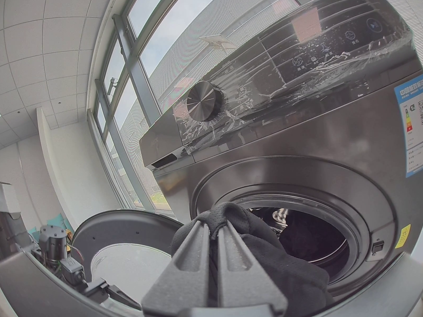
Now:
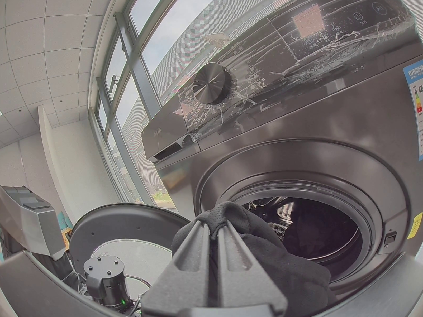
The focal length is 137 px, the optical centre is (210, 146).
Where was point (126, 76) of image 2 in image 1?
[124, 79]
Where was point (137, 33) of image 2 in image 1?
[136, 36]
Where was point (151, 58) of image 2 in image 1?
[150, 59]
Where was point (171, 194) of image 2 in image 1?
[168, 197]
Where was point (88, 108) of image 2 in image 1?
[86, 110]
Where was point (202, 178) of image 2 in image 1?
[198, 186]
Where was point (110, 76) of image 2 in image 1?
[109, 78]
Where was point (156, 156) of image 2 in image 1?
[153, 164]
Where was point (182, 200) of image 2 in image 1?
[178, 205]
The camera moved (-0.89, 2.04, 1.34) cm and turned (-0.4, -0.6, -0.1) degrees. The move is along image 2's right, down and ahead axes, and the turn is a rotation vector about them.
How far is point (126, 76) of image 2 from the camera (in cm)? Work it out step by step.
Same point in image 1: (124, 79)
Lens distortion: too large to triangulate
Depth ~ 159.3 cm
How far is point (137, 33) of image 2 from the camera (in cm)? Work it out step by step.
Same point in image 1: (136, 36)
Lens distortion: too large to triangulate
Depth ~ 124.0 cm
